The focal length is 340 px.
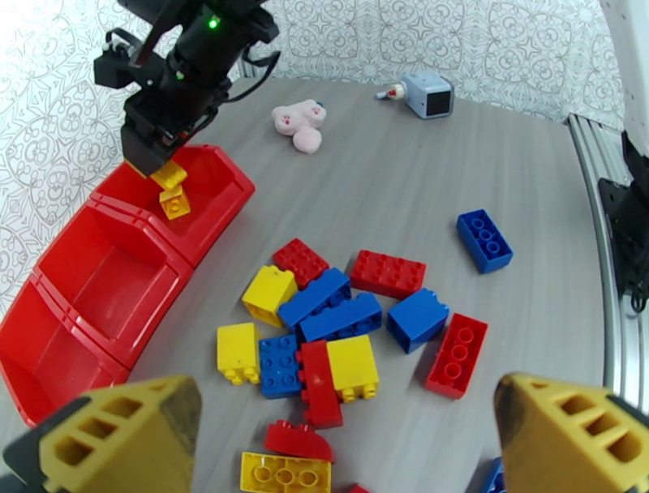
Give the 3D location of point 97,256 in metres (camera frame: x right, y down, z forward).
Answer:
(-0.309, 0.026, 0.344)

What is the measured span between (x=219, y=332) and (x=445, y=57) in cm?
59.9

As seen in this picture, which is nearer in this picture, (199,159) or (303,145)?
(199,159)

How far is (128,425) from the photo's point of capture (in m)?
0.054

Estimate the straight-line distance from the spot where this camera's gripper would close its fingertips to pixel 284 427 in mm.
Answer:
147

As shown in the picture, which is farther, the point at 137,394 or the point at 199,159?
the point at 199,159

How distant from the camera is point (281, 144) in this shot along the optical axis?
1.565ft

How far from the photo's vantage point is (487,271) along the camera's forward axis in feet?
0.991

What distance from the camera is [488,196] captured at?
1.230 feet

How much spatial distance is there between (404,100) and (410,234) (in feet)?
0.996

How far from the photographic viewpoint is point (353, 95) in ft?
1.857

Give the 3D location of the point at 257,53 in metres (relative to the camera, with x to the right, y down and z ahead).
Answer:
(-0.194, -0.430, 0.698)

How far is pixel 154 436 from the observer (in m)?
0.062

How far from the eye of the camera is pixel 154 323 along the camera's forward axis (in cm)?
26.8

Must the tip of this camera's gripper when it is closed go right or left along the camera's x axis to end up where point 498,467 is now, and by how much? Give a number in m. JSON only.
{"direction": "right", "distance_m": 0.110}

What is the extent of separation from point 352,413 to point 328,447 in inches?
1.80

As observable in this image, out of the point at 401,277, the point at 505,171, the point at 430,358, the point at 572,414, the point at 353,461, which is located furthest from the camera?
the point at 505,171

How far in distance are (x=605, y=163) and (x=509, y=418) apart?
21.13 inches

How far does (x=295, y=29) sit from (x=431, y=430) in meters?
0.734

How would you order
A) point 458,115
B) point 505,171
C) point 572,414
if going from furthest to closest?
point 458,115 → point 505,171 → point 572,414

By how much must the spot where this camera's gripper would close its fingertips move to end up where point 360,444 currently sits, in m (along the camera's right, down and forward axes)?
(0.013, 0.108, 0.127)

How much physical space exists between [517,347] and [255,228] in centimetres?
29.6

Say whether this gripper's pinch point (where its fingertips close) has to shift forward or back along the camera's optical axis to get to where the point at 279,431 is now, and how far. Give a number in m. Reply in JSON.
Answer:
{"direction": "forward", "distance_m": 0.112}

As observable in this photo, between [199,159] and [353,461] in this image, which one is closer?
[353,461]

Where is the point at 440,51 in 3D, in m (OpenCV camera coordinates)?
(0.191, -0.351, 0.553)

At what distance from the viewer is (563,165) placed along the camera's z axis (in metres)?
0.409

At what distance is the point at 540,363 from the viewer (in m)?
0.239
